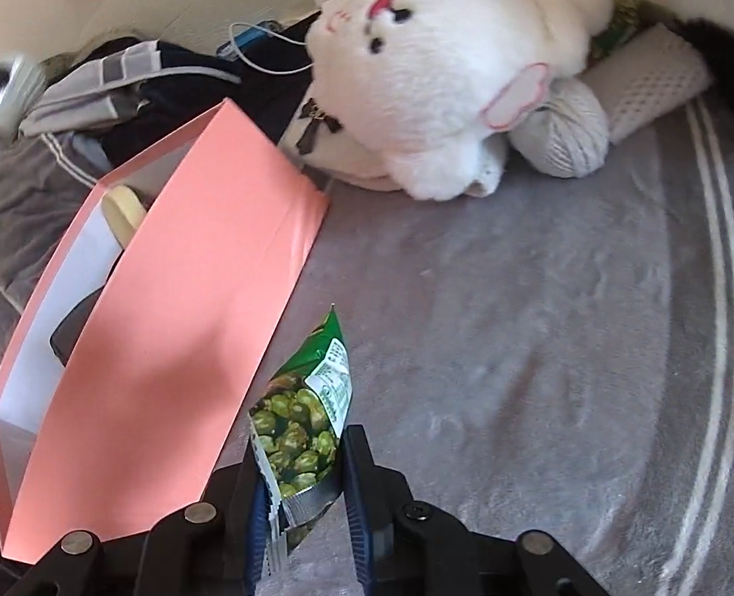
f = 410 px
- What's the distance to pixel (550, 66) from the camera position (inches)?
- 6.8 inches
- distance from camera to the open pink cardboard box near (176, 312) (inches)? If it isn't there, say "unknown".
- 8.7 inches
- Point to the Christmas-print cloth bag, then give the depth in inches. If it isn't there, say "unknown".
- unknown
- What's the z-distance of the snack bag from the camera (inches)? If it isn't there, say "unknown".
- 3.7 inches
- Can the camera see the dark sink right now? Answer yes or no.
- no
